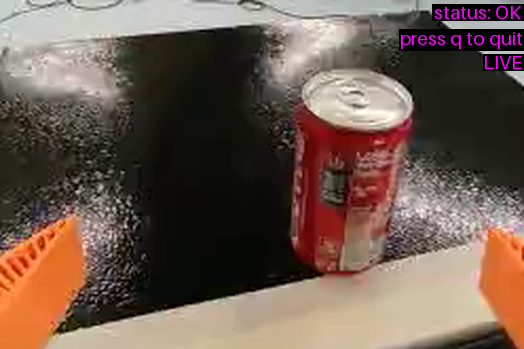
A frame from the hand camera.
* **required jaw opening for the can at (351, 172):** 6 cm
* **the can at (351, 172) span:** 11 cm
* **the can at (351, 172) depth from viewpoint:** 24 cm
